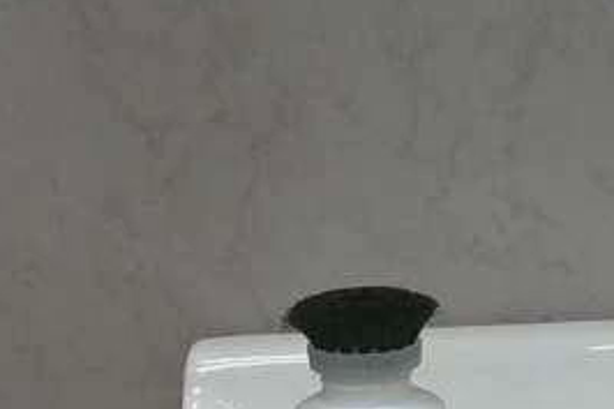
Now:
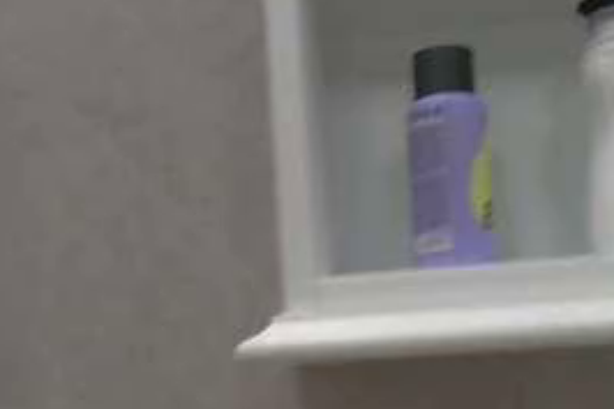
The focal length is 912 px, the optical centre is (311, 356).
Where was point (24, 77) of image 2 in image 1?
out of view
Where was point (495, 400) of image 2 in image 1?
out of view
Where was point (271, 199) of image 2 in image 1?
out of view
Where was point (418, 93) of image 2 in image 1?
out of view
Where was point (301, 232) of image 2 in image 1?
out of view
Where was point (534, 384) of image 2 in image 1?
out of view
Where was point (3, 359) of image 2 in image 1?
out of view
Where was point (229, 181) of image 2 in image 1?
out of view
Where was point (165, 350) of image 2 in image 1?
out of view
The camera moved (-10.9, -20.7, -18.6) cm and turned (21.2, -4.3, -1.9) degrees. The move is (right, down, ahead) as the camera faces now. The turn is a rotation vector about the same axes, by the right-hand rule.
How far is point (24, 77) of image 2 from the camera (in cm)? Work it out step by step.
Same point in image 1: out of view, so can't triangulate
Depth: about 52.5 cm
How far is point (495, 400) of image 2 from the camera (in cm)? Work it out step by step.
Same point in image 1: out of view, so can't triangulate
Depth: about 52.4 cm
